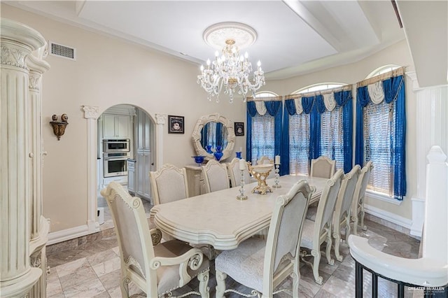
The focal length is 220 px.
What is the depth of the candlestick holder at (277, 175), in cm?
310.2
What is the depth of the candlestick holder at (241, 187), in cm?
245.3
